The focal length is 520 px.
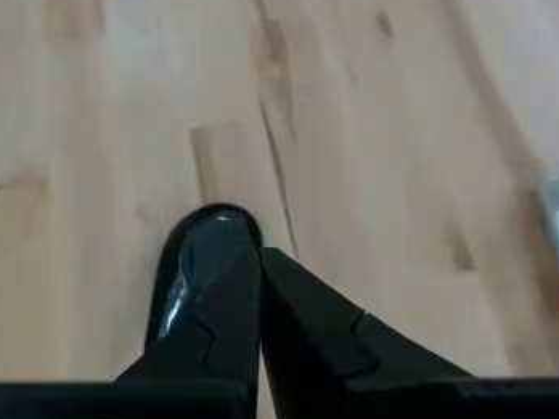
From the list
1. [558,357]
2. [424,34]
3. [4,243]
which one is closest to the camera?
[558,357]

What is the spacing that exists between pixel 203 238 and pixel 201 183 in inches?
1.49

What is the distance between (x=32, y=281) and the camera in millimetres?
278

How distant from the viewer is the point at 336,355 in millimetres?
66

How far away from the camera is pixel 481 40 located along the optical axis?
0.317 metres

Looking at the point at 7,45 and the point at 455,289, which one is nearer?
the point at 455,289

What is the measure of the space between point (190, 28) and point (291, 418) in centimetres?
29.2

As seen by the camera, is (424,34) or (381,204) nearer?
(381,204)

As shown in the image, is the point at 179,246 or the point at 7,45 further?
the point at 7,45

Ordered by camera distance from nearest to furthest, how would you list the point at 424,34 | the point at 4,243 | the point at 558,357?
the point at 558,357
the point at 4,243
the point at 424,34

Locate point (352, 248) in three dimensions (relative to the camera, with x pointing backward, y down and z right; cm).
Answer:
(-28.0, 2.0, 3.7)

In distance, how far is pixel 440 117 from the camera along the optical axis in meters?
0.302

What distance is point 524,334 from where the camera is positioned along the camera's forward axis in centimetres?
26.5

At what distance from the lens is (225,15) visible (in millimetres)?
329

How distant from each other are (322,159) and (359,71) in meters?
0.061

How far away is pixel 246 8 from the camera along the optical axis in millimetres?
330

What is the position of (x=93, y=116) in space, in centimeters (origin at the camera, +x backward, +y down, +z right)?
(-30.8, -5.7, -11.4)

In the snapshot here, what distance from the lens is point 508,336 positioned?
0.265m

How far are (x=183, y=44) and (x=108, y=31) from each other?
0.174ft

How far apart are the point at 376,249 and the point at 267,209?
0.061 m

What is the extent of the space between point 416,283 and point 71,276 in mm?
182

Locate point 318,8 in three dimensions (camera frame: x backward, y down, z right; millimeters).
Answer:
(-328, -126, 24)

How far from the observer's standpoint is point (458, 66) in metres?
0.312
